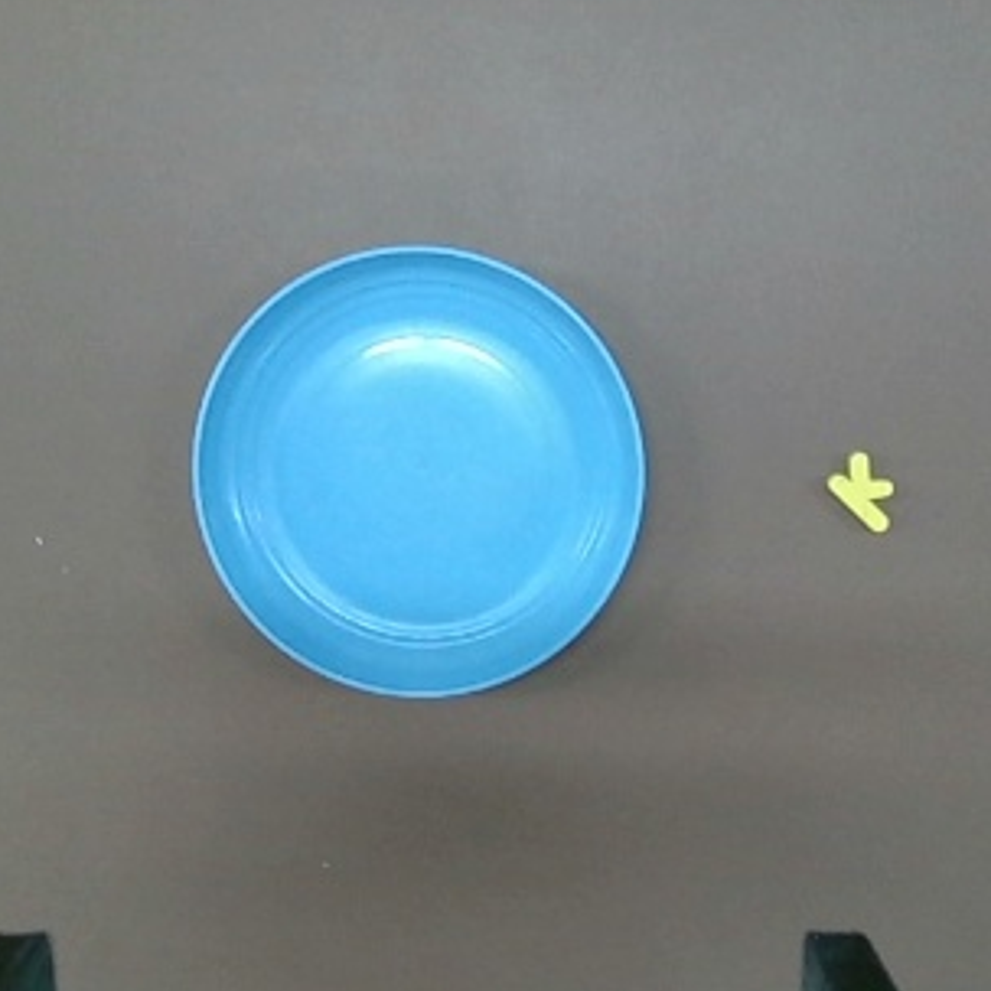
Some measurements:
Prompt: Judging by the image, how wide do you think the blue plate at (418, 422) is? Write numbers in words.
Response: twenty centimetres

